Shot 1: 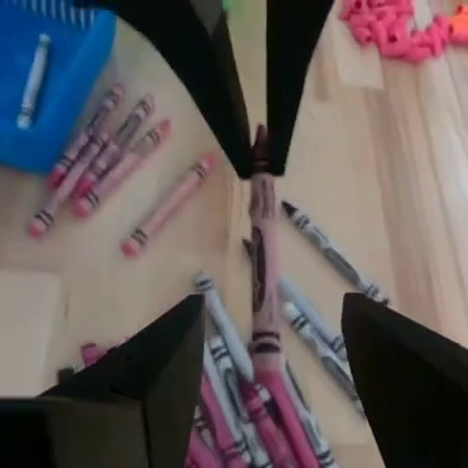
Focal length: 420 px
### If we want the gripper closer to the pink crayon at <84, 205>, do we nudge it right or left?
left

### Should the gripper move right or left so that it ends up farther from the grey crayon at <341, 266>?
left

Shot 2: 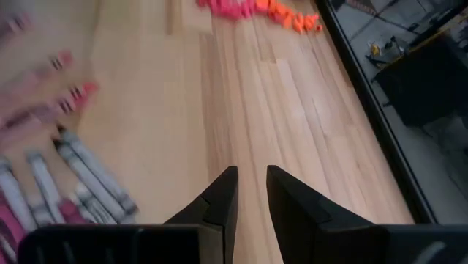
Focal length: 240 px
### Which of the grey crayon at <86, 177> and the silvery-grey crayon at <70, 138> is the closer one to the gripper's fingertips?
the grey crayon

